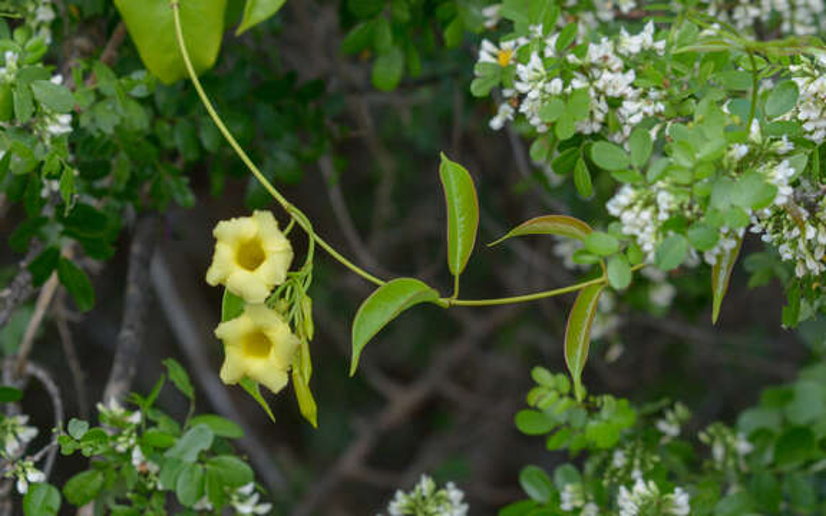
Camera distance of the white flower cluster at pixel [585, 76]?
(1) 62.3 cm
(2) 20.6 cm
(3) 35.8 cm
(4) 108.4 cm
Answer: 1
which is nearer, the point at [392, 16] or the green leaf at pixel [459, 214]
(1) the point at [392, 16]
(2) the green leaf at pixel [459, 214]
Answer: 2
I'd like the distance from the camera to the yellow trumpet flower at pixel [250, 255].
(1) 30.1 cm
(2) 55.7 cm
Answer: 2
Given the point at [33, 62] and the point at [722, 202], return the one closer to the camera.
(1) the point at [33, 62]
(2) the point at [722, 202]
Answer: 2
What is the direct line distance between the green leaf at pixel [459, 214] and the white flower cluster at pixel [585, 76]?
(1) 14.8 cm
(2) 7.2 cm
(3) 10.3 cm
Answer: 3
